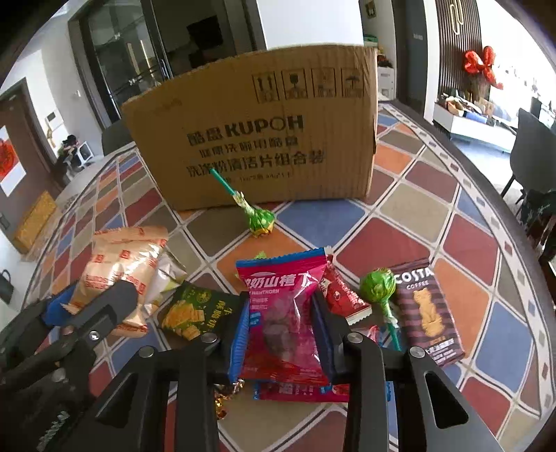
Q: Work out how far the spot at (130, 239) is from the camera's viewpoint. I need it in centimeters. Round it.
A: 12 centimeters.
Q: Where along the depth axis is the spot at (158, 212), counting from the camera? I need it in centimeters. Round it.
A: 26 centimeters.
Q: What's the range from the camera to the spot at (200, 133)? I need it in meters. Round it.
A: 0.16 meters.
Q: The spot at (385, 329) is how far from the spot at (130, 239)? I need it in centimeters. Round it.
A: 19 centimeters.
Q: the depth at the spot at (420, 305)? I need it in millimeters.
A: 125 millimeters.
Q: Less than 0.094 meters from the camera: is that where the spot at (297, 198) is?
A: No.
